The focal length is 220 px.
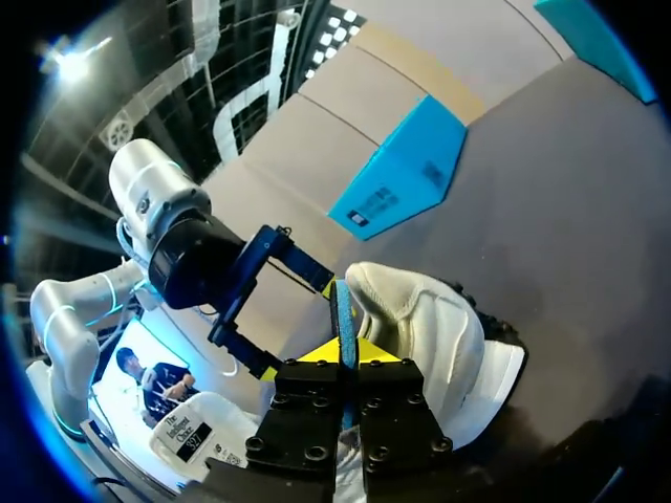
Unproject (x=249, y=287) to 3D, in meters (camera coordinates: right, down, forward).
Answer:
(-0.092, 0.027, 0.185)

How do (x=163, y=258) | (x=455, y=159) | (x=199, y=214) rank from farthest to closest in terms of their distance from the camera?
(x=455, y=159) > (x=199, y=214) > (x=163, y=258)

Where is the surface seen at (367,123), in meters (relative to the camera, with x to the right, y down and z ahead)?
(0.155, -1.233, 1.750)

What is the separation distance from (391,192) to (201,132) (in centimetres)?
580.2

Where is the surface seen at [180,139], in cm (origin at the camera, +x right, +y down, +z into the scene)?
(-383.4, -266.6, 334.1)

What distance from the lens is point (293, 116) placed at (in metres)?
1.67

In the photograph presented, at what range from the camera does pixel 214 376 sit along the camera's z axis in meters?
1.40

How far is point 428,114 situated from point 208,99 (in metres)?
5.48

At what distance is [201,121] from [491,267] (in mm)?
5943

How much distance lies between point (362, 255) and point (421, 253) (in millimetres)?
290

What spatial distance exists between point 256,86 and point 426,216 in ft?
18.89

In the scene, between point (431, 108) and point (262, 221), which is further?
point (262, 221)

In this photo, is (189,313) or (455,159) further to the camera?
(189,313)

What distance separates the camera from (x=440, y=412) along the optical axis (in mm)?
92

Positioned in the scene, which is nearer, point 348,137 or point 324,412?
point 324,412

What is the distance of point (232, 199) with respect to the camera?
151.7 cm

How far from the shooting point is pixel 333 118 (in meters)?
1.73

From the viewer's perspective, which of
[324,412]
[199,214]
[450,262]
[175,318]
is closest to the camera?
[324,412]

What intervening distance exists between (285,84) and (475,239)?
21.009ft

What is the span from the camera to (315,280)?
0.18 meters

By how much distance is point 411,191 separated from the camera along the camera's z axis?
0.39 meters

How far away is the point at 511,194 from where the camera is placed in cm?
20.5

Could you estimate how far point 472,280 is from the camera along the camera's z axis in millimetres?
199
